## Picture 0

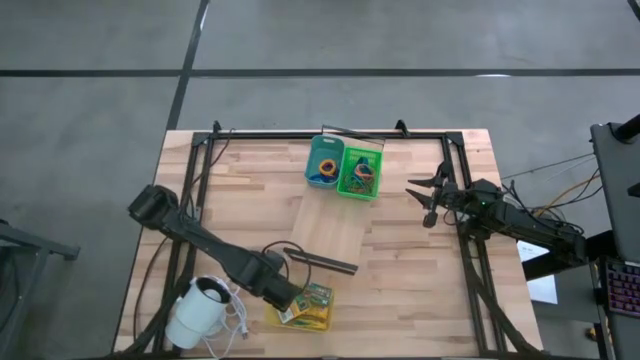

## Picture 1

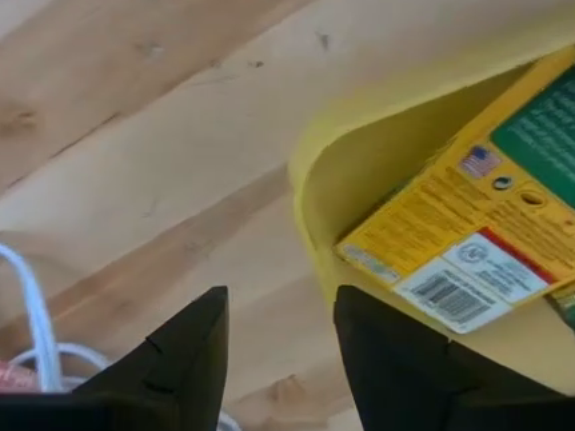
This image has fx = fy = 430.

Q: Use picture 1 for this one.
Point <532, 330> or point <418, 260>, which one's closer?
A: Point <418, 260>
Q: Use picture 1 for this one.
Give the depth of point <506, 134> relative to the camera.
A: 12.7cm
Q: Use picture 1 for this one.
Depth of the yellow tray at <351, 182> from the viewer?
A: 15.4cm
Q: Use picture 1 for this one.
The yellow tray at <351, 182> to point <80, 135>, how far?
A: 9.8cm
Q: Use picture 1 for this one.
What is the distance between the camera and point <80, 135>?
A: 14.9cm
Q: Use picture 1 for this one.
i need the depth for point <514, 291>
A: 15.6cm
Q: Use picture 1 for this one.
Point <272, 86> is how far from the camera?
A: 15.0cm
